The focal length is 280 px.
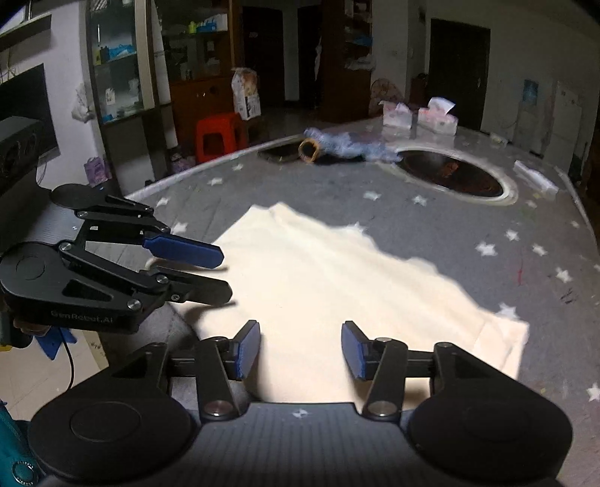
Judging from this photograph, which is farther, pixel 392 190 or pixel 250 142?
pixel 250 142

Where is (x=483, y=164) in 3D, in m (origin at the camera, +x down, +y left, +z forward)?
(-0.223, -0.432, 0.524)

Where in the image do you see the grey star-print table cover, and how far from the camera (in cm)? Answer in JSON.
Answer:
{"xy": [469, 225], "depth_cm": 30.9}

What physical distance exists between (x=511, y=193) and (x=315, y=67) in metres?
4.087

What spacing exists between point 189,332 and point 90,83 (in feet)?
5.640

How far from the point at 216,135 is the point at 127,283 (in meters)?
2.008

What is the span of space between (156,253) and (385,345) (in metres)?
0.165

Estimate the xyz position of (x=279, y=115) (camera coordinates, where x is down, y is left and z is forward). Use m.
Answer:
(-2.293, 0.325, 4.006)

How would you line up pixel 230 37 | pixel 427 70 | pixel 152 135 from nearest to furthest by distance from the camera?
pixel 152 135 < pixel 230 37 < pixel 427 70

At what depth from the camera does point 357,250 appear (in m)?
0.236

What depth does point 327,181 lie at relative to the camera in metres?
0.396

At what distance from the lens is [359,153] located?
453mm

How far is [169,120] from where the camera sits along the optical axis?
5.476ft

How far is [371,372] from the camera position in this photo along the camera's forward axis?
0.090 metres

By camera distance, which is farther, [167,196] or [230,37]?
[230,37]

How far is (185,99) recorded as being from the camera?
1.760 meters

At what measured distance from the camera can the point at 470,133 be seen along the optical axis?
0.777m

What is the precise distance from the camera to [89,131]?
131.8 cm
